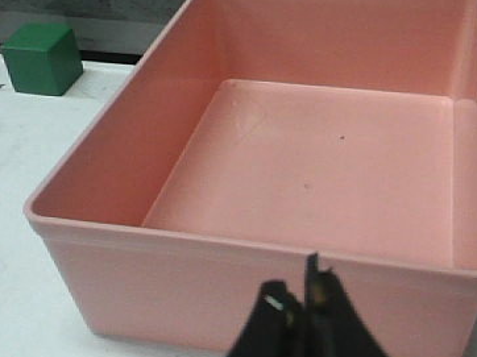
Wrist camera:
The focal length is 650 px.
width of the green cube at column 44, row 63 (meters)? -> Roughly 0.065 m.
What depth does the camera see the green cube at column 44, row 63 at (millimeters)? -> About 596 mm from the camera.
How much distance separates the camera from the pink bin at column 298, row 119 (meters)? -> Close to 0.572 m.
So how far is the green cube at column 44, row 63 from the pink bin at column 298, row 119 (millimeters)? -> Estimated: 239 mm.
